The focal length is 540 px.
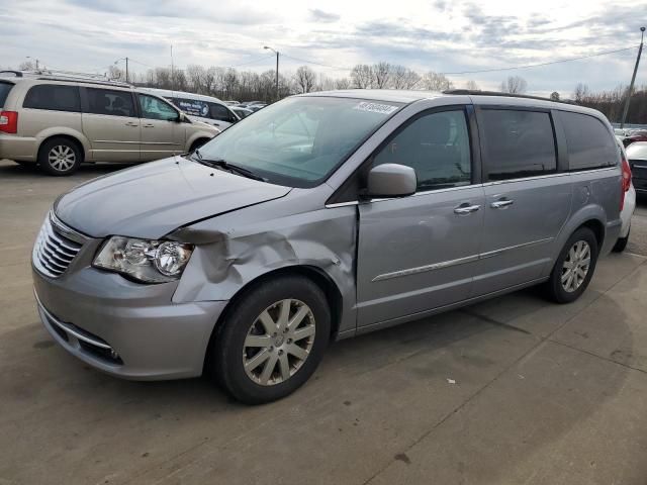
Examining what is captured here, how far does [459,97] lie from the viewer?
12.1 ft

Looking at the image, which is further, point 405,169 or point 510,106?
point 510,106

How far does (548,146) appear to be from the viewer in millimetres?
4270

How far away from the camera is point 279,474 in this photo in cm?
244

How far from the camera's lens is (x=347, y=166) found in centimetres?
308

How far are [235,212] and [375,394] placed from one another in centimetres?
136

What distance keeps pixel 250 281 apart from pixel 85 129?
8.68m

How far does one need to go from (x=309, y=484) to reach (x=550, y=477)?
1.16 meters

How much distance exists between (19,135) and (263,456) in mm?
8812

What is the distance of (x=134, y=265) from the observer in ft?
8.31

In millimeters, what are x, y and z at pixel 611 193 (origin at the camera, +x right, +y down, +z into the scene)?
(2600, -443, 4855)

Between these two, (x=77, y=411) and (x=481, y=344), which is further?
(x=481, y=344)

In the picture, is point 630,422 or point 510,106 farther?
point 510,106

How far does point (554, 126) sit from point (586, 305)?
167 cm

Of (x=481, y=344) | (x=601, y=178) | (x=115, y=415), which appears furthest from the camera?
(x=601, y=178)

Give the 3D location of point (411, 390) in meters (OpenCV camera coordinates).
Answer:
(0.53, 0.89, 3.21)

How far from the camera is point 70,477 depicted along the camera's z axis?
7.67 ft

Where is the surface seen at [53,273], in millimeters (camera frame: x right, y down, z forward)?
(-1389, 158, 2760)

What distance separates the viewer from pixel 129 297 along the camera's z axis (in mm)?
2482

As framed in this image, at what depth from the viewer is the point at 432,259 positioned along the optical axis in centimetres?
346

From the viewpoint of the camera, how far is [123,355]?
8.39 ft

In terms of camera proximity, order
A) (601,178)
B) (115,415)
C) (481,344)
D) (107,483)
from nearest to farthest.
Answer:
(107,483)
(115,415)
(481,344)
(601,178)

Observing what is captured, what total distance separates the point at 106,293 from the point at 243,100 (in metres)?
75.5
